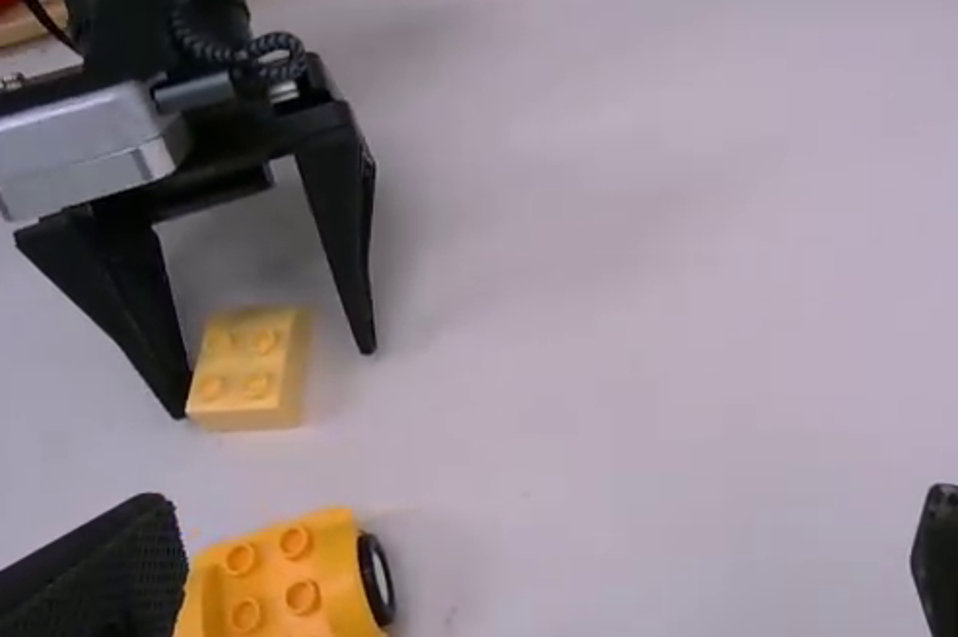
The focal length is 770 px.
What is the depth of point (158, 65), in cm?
18.8
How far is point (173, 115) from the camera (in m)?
0.199
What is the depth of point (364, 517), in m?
0.249
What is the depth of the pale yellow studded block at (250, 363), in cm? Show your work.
Actual span ≈ 4.2 cm
Opposite edges: (242, 429), (257, 310)
Span in the image = √((257 - 242)² + (429 - 310)²) = 120 px
Depth = focal length × actual span / span in the image = 770 × 4.2 / 120 = 26.9 cm
